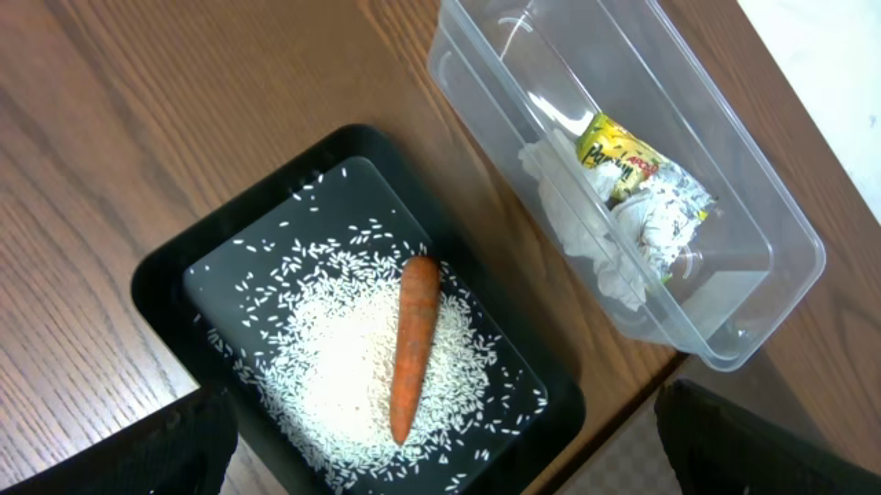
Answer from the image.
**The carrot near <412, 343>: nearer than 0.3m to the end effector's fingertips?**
Yes

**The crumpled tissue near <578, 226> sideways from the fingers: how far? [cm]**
Right: 9.6cm

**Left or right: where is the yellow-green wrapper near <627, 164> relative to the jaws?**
Right

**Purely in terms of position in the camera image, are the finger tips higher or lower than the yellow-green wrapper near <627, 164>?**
Lower

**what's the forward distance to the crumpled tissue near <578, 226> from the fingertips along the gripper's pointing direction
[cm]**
Approximately 22.1cm

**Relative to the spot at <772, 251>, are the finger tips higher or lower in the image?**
Lower

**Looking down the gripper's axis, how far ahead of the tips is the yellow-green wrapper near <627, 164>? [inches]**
Approximately 10.8in

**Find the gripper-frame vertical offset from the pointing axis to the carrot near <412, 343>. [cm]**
Down: 12.3cm

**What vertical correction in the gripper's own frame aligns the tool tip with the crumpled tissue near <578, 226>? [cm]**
Down: 5.3cm

